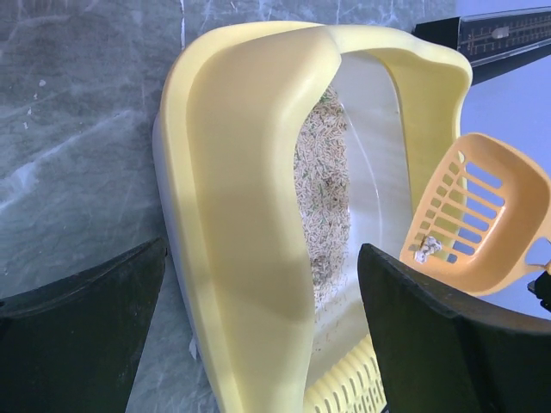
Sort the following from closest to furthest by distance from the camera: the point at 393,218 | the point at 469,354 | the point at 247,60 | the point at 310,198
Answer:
the point at 469,354
the point at 247,60
the point at 310,198
the point at 393,218

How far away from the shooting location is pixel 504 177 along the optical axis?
0.23 metres

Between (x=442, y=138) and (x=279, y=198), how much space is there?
22.7cm

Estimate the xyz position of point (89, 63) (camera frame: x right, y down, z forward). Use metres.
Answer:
(-0.127, -0.101, 0.231)

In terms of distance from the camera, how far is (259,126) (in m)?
0.16

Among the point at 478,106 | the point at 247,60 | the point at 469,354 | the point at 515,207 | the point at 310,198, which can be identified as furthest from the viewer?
the point at 478,106

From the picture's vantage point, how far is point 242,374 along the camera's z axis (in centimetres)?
20.8

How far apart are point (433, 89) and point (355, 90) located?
0.08m

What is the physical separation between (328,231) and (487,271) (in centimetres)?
17.2

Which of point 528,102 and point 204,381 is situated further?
point 528,102

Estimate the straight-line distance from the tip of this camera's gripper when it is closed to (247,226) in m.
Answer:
0.03

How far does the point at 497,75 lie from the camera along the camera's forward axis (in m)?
0.51

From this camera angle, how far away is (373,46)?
0.20 meters

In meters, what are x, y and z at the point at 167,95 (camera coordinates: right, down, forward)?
(-0.058, -0.062, 0.184)

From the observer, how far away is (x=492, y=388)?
2.38 inches

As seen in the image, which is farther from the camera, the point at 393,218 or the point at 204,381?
the point at 393,218

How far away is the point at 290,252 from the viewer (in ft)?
0.54

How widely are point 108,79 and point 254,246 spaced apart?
0.17 metres

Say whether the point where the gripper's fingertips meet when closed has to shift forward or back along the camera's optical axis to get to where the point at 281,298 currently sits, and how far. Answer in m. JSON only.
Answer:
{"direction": "forward", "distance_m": 0.024}

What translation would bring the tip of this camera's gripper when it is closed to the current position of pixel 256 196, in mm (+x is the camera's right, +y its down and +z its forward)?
(-3, -24, 15)

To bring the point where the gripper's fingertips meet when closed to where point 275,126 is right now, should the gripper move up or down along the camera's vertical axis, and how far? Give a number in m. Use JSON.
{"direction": "up", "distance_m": 0.055}

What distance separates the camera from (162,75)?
0.872ft

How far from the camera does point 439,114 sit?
1.018ft

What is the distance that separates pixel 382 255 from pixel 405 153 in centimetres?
27.2

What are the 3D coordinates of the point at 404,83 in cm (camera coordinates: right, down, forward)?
(12.9, -12.5, 33.3)

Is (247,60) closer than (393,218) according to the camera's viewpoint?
Yes

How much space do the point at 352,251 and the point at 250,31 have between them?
29.5cm
